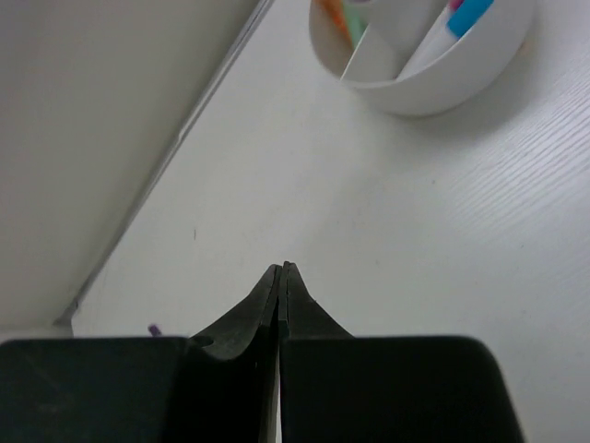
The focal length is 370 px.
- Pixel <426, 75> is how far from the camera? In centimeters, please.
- 23.1 cm, roughly.
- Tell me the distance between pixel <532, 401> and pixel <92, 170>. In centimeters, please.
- Somewhere around 64.2 cm.
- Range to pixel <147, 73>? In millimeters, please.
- Roughly 515 mm.
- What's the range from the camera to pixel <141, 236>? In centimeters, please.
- Close to 64.2 cm.
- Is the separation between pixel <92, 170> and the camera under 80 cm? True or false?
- True
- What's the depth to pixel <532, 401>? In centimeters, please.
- It's 25.0 cm away.
